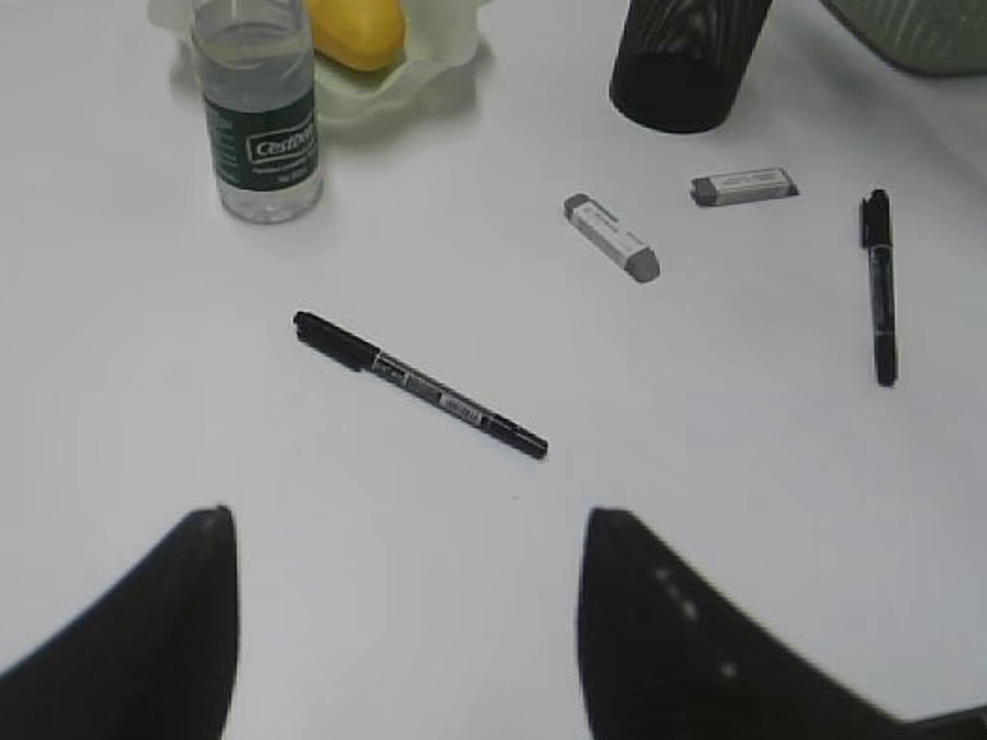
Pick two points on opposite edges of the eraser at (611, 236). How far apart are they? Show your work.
Actual span ≈ 6.5 cm
Edges: (569, 199), (655, 275)
Apparent span = sqrt((655 - 569)^2 + (275 - 199)^2) = 115 px
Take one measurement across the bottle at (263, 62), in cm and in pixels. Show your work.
Actual span ≈ 5.7 cm
Edges: (198, 72), (313, 55)
Apparent span = sqrt((313 - 198)^2 + (72 - 55)^2) = 116 px
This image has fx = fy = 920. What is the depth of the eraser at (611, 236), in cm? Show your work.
Depth = focal length * actual span / apparent span = 920 * 6.5 / 115 = 52.0 cm
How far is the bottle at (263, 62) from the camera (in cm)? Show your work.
Depth = focal length * actual span / apparent span = 920 * 5.7 / 116 = 45.2 cm
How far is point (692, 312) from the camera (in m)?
0.480
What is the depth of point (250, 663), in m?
0.357
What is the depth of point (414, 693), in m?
0.351
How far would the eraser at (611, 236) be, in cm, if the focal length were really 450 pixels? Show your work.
Depth = focal length * actual span / apparent span = 450 * 6.5 / 115 = 25.4 cm
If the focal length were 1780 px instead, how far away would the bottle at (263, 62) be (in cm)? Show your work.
Depth = focal length * actual span / apparent span = 1780 * 5.7 / 116 = 87.5 cm
